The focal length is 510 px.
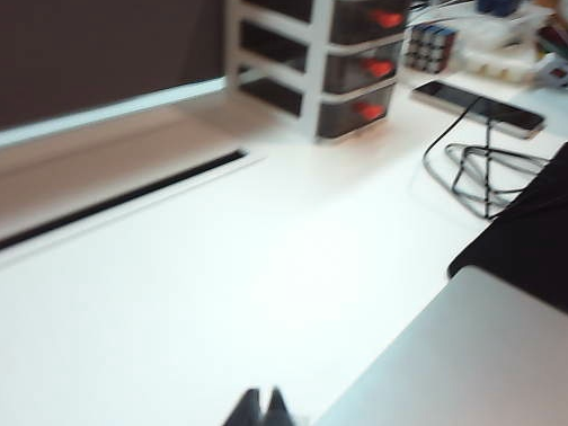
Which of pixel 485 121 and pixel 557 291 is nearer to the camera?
pixel 557 291

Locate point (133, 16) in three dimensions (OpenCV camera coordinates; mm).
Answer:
(-141, -185, 489)

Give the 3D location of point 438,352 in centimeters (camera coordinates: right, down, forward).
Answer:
(8.9, 8.0, 29.1)

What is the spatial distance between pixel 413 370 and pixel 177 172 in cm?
27.5

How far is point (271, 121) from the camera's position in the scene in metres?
0.572

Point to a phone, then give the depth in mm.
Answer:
(480,107), 654 mm

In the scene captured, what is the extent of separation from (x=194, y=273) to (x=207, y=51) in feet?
1.015

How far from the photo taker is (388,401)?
0.261 meters

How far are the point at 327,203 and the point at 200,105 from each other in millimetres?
224

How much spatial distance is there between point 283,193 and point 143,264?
0.144 metres

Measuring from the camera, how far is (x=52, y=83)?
46.9 cm

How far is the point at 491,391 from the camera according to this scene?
272mm

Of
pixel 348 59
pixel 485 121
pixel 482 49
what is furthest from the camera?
pixel 482 49

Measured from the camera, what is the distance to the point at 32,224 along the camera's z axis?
0.383 m

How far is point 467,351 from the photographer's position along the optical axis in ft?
0.963

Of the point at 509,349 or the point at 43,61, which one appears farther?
the point at 43,61

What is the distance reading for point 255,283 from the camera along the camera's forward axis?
35.4 cm

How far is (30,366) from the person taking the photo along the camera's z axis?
0.284 m
